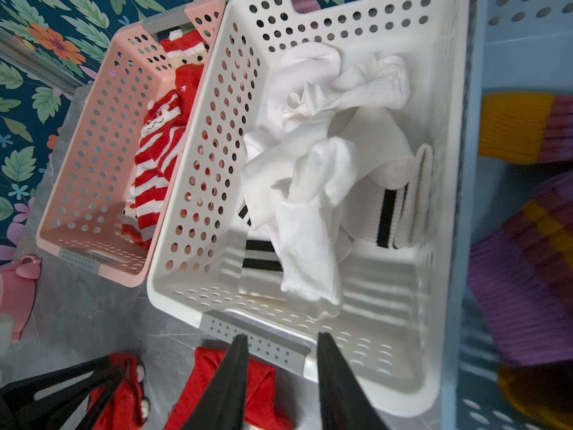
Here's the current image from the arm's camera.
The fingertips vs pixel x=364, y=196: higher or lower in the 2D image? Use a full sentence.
The fingertips are lower in the 2D image.
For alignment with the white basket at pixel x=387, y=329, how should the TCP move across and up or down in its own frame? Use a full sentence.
Aligning the claw with the white basket at pixel x=387, y=329 in gripper coordinates takes 8.9 centimeters right and 7.9 centimeters down.
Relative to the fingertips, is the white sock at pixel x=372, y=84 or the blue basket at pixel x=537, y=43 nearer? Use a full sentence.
From the fingertips, the nearer of the white sock at pixel x=372, y=84 and the blue basket at pixel x=537, y=43 is the white sock.
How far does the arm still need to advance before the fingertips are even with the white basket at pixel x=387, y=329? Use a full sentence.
The gripper's remaining advance to be level with the white basket at pixel x=387, y=329 is 7.2 centimeters.
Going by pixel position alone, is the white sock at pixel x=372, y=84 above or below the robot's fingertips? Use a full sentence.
In the shot, the white sock at pixel x=372, y=84 is above the robot's fingertips.
